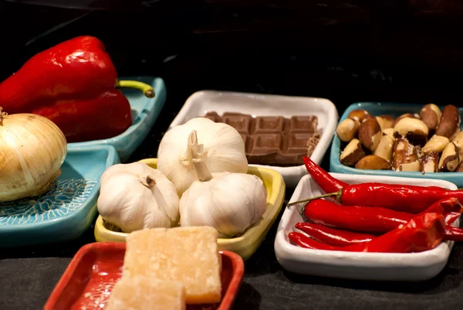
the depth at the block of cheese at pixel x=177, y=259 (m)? 0.499 m
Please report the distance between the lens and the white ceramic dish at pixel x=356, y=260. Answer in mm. 513 mm
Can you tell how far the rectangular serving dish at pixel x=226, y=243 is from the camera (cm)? 52.8 cm
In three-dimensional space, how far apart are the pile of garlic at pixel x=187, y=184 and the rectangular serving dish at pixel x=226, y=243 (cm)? 5.9 cm
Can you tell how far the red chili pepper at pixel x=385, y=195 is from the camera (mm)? 564 mm
